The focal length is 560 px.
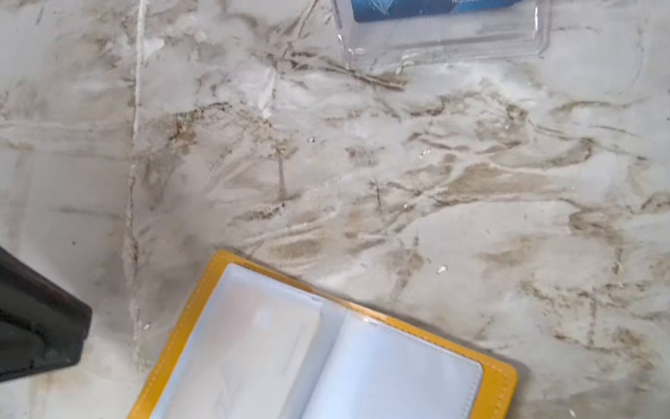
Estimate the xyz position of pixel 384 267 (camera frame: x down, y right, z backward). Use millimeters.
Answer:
(26, 23, -254)

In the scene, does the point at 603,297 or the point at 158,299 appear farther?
the point at 158,299

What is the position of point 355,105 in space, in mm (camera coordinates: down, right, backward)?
(-50, 11, -304)

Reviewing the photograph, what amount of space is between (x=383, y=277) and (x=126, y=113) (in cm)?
21.1

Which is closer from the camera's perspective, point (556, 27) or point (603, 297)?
point (603, 297)

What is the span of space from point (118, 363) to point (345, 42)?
0.202 m

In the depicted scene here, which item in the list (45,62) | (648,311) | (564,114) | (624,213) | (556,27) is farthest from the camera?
(45,62)

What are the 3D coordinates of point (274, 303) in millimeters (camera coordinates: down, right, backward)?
(42, -28, -253)

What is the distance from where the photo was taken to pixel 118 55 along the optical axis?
39.6 cm

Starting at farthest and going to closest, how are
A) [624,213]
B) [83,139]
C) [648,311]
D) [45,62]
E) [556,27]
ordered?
1. [45,62]
2. [83,139]
3. [556,27]
4. [624,213]
5. [648,311]

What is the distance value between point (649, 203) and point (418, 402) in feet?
0.397

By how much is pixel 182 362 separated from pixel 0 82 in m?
0.295

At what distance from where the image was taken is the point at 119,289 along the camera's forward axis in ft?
0.993

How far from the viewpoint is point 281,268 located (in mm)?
273

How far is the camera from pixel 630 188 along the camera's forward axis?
233 millimetres

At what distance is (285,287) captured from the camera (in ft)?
0.835

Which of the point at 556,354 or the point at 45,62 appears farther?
the point at 45,62

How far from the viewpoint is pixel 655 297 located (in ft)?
0.687

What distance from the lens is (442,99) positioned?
0.940ft

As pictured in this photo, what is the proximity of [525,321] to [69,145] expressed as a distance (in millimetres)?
302

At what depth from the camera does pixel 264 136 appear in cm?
31.6

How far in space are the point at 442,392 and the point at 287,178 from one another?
0.445ft

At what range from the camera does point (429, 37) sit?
0.303 metres
